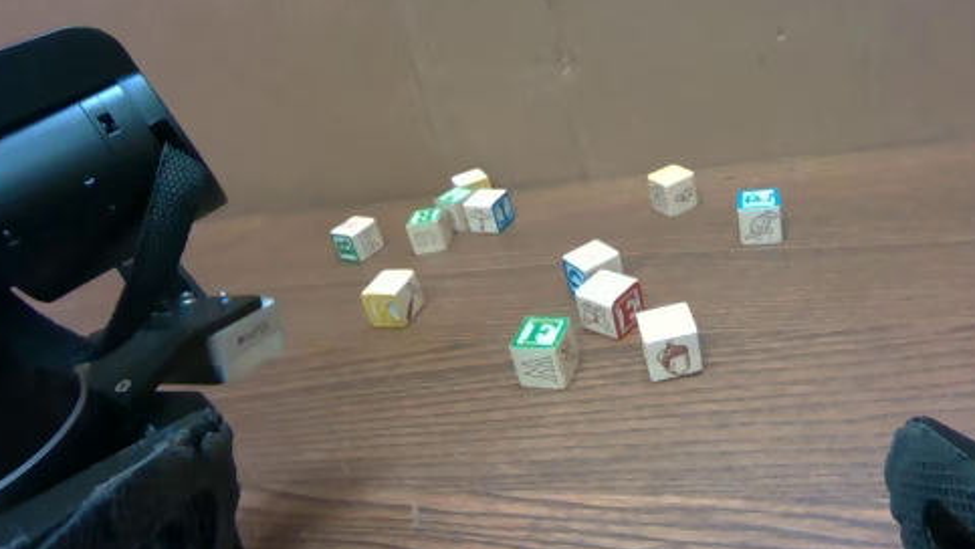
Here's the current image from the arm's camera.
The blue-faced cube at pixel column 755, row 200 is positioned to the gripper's right.
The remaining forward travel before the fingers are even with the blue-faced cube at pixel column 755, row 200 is 36.8 centimetres.
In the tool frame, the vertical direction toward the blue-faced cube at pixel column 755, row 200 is down.
